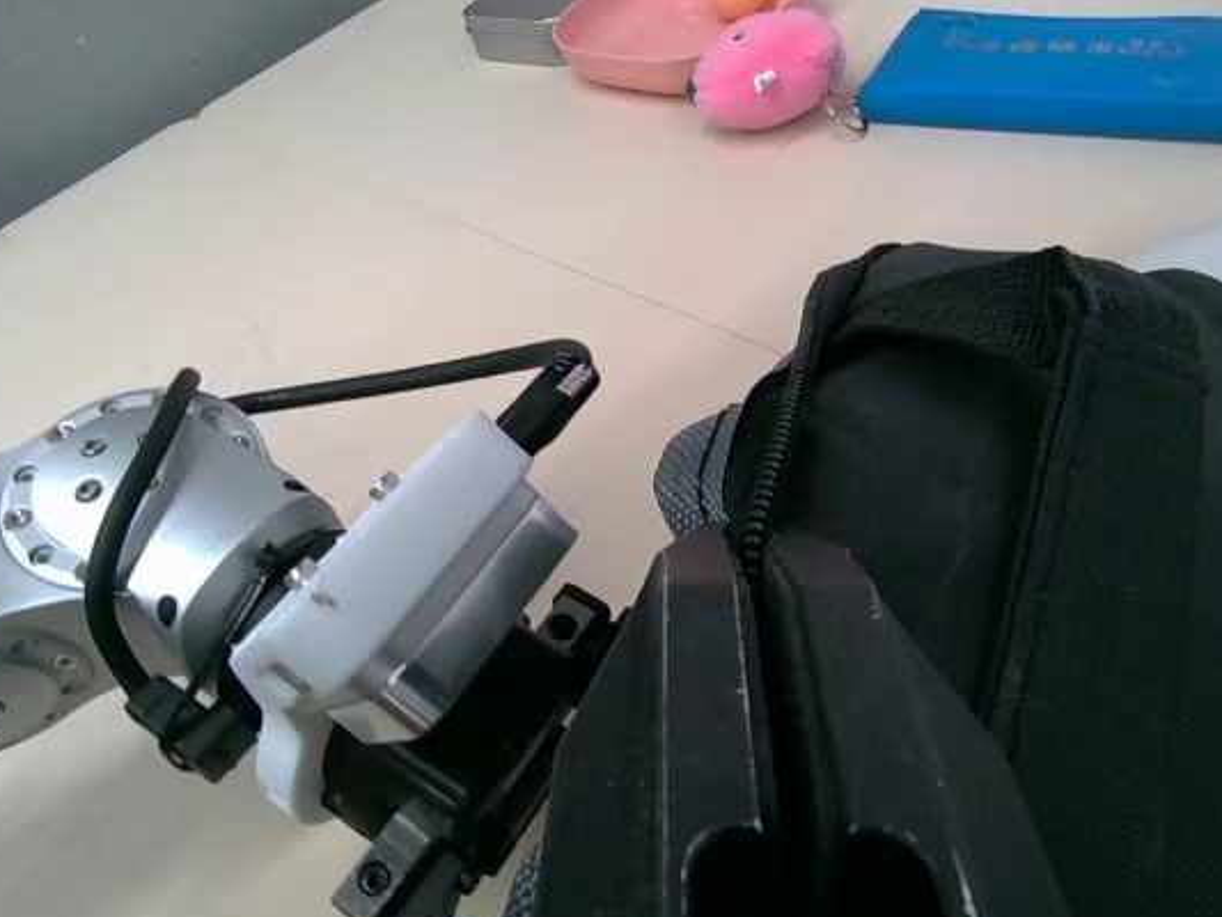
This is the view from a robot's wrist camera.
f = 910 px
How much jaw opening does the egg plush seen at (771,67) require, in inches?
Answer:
about 2.1 inches
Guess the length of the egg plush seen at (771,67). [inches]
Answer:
about 3.0 inches
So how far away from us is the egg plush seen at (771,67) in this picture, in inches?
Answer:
about 17.2 inches
